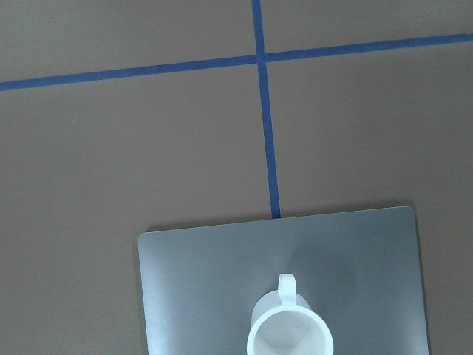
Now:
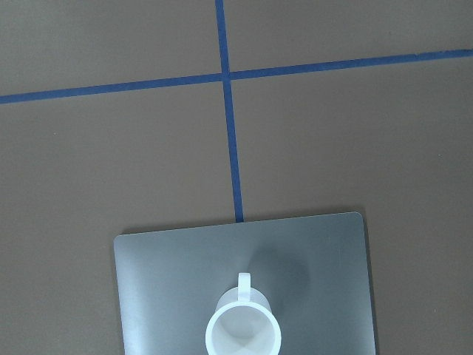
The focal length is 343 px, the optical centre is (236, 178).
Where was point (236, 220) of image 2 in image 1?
[273, 215]
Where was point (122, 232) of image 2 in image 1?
[146, 230]
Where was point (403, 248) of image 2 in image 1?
[458, 246]
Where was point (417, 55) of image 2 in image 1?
[469, 34]
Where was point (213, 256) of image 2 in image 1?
[248, 256]
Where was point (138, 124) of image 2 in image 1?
[165, 111]
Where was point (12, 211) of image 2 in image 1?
[25, 206]
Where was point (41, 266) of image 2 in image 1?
[57, 268]
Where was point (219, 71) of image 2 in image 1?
[254, 52]
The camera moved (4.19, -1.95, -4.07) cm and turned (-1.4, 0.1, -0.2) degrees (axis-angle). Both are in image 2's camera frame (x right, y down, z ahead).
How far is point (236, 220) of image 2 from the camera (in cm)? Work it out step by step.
In image 1: (273, 215)
Lens distortion: small
Corrected for the turn = (273, 215) rotated by (1.4, -0.1, 0.2) degrees = (272, 207)
Disparity in x = 272 - 236 = 36 px
Pixels from centre = 272 - 236 = 36 px
Depth = (focal length * move right - pixels from centre * move ahead) / disparity = (343 * 4.19 - 36 * (-4.07)) / 36 = (1437.17 - (-146.52)) / 36 = 1583.69 / 36 = 44.0 cm
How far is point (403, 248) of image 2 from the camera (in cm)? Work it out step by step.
In image 1: (458, 246)
Lens distortion: small
Corrected for the turn = (458, 246) rotated by (1.4, -0.1, 0.2) degrees = (456, 238)
Disparity in x = 456 - 403 = 53 px
Pixels from centre = 456 - 236 = 220 px
Depth = (focal length * move right - pixels from centre * move ahead) / disparity = (343 * 4.19 - 220 * (-4.07)) / 53 = (1437.17 - (-895.4)) / 53 = 2332.57 / 53 = 44.0 cm
